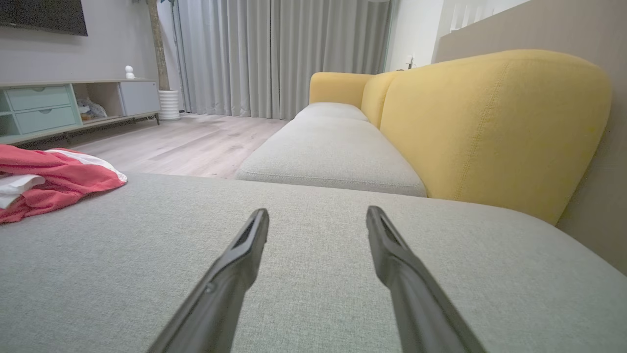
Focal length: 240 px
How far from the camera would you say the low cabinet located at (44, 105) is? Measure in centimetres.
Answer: 161.9 centimetres
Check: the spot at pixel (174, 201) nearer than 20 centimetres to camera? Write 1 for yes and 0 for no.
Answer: 0
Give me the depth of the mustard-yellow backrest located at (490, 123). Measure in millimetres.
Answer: 528 millimetres
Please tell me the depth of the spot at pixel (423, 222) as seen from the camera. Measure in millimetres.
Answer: 379 millimetres
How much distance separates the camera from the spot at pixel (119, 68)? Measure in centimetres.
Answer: 255.3 centimetres
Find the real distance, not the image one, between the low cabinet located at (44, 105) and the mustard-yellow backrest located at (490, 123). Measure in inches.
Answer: 102.4 inches
